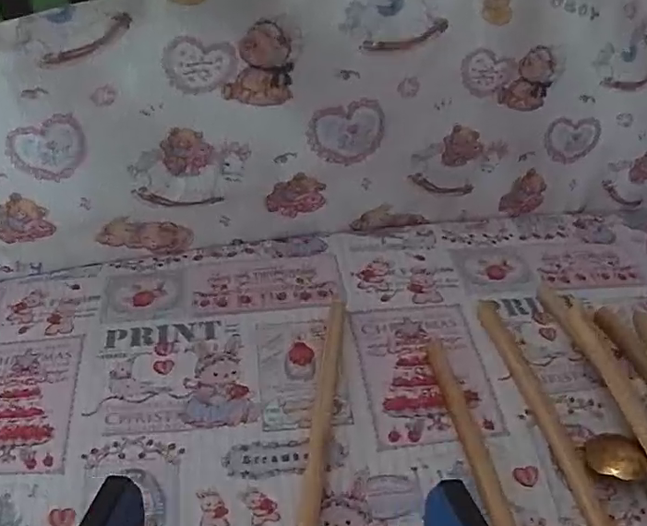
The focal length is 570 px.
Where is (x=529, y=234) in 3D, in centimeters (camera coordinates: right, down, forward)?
(11.7, -1.8, 31.0)

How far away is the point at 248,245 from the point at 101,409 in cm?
11.7

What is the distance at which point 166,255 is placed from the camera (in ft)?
0.949

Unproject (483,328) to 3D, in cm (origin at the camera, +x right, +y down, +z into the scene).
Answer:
(7.4, 2.9, 25.5)

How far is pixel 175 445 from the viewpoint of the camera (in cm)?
20.5

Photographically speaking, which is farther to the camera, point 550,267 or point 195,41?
point 550,267

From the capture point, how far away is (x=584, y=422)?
0.216m

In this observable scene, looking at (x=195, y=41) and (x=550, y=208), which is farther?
(x=550, y=208)

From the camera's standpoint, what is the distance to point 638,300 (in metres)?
0.275

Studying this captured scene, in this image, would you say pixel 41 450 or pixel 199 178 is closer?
pixel 41 450

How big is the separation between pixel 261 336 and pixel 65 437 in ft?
0.315

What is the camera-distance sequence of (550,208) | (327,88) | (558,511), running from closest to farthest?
1. (558,511)
2. (327,88)
3. (550,208)

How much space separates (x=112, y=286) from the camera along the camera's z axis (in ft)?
0.892

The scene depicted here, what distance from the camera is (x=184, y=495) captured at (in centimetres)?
18.9

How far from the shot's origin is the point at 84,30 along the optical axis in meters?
0.200

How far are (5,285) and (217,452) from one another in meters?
0.162

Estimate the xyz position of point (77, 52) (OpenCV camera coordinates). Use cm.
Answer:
(-9.7, -8.9, 20.4)

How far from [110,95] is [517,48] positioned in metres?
0.186

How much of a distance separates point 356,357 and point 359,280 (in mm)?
48

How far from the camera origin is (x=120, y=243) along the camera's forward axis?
0.893 ft

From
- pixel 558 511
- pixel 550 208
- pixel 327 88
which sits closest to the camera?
pixel 558 511

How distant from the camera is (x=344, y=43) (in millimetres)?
232

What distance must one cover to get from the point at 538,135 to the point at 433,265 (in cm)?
9.3
